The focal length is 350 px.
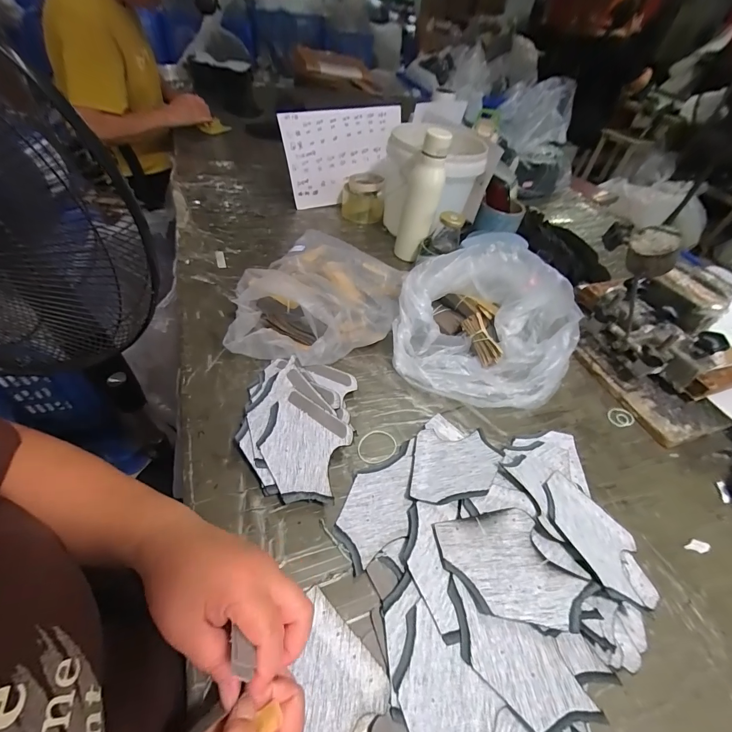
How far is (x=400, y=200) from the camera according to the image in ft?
2.559

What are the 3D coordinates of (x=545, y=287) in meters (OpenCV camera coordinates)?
(0.273, -0.120, 0.541)

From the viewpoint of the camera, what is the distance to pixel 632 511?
0.442 meters

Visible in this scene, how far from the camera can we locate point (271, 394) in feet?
1.488

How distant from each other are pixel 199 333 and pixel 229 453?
221mm

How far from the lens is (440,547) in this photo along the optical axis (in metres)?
0.366

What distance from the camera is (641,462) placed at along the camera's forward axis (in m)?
0.496

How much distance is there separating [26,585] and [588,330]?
74.6 cm

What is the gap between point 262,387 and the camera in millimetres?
468

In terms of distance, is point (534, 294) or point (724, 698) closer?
point (724, 698)

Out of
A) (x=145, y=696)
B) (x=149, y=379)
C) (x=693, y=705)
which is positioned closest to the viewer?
(x=145, y=696)

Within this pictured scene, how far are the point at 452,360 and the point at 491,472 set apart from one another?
0.180 metres

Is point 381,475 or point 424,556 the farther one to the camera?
point 381,475

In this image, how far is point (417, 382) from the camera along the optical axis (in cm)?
53.2

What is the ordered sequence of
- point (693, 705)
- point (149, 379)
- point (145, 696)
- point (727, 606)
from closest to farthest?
point (145, 696), point (693, 705), point (727, 606), point (149, 379)

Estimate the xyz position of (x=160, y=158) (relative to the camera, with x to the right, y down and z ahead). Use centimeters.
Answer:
(-59.7, -60.2, 103.1)

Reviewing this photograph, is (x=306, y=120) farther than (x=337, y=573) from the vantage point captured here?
Yes

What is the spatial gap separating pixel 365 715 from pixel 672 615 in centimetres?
32.9

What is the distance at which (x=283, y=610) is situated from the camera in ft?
0.799

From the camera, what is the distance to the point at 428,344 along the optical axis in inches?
22.15

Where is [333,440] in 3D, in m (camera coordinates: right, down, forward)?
(-0.039, 0.090, 0.428)

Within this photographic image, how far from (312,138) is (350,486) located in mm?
788

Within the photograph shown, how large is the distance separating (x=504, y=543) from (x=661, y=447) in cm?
32.5
